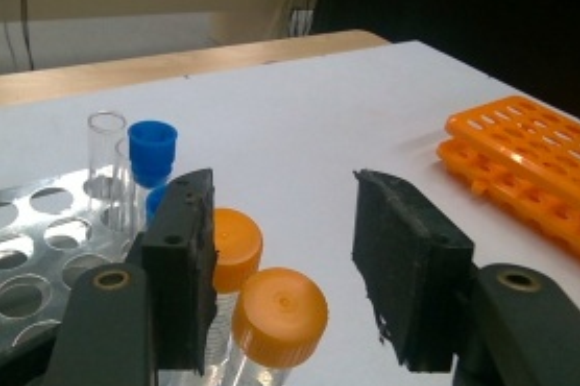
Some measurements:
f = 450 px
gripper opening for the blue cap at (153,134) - 1.4cm
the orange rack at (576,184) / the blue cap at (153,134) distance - 32.6cm
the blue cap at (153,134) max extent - 2.2cm
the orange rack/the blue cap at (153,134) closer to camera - the blue cap
